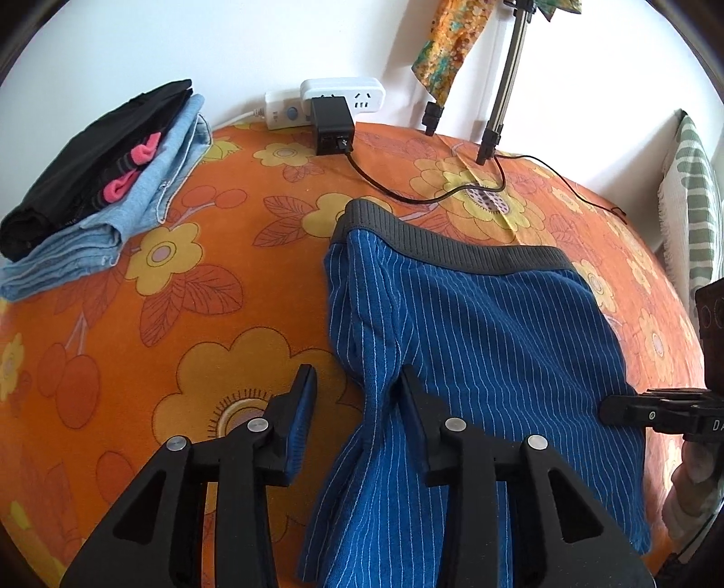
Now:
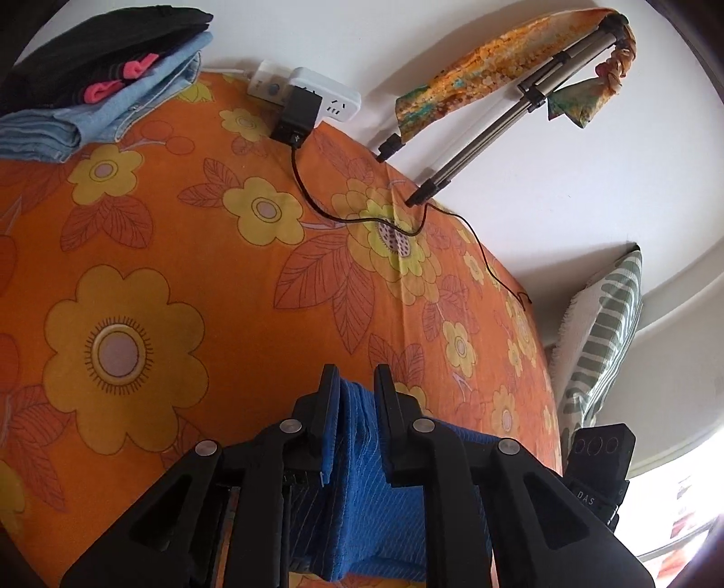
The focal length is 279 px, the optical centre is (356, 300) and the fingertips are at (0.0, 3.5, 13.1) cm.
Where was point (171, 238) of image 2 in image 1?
[265, 287]
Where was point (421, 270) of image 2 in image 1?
[527, 220]
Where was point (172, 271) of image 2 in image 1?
[281, 320]
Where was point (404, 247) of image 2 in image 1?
[501, 204]
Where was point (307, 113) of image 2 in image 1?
[339, 115]
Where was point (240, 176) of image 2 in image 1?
[309, 200]
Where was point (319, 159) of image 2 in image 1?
[376, 154]
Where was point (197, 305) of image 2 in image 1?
[326, 346]
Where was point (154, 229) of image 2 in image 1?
[242, 286]
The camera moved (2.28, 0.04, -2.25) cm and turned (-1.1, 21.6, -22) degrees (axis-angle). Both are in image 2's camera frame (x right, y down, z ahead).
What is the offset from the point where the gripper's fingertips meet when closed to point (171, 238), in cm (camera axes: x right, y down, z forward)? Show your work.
Match in image 1: (265, 287)
Lens distortion: too large to triangulate
Depth by eye ~ 14.8 cm
Right of the camera ~ -12.0 cm
Down from the camera ~ -4.0 cm
From the fingertips = (right, down, depth) - fingertips = (-12.0, -4.0, 14.8) - (0.0, 3.5, 13.1) = (-12.0, -7.5, 1.7) cm
Between the fingers? no
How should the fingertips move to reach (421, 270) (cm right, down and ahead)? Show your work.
Match in image 1: (527, 220)
Lens distortion: too large to triangulate
Depth by eye ~ 32.1 cm
Right of the camera = (x - centre x) * depth / focal length = (421 - 356) * 32.1 / 279 = 7.5 cm
Down from the camera = (y - centre y) * depth / focal length = (270 - 300) * 32.1 / 279 = -3.5 cm
From the fingertips = (right, down, depth) - fingertips = (7.5, -3.5, 32.1) - (0.0, 3.5, 13.1) = (7.5, -7.0, 19.0) cm
Between the fingers? no
